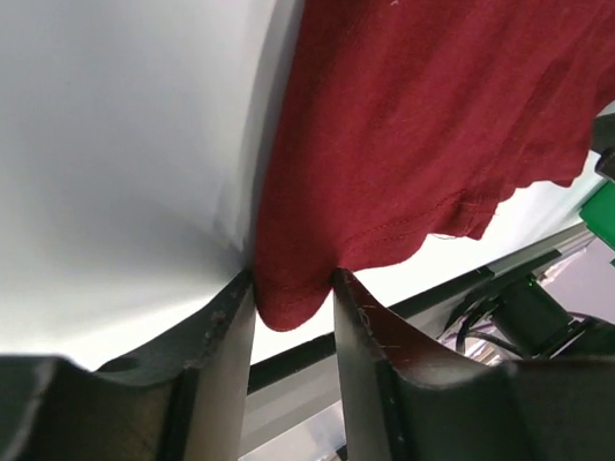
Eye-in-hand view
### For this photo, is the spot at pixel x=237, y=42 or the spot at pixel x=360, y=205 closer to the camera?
The spot at pixel x=237, y=42

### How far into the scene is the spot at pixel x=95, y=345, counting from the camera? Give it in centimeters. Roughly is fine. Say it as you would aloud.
Twelve centimetres

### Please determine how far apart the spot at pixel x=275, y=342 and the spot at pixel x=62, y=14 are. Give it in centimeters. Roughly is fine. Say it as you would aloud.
Seventeen centimetres

